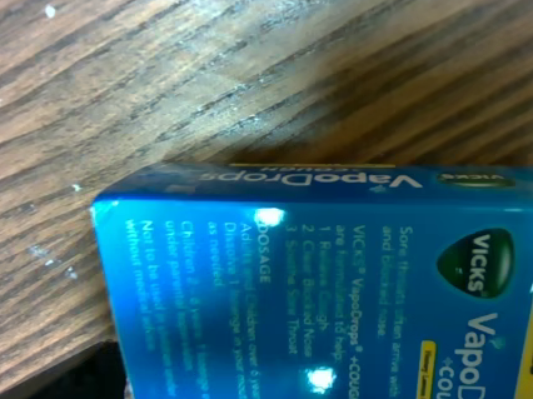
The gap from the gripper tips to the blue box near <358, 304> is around 4.1 centimeters.
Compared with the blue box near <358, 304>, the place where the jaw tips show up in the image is lower.
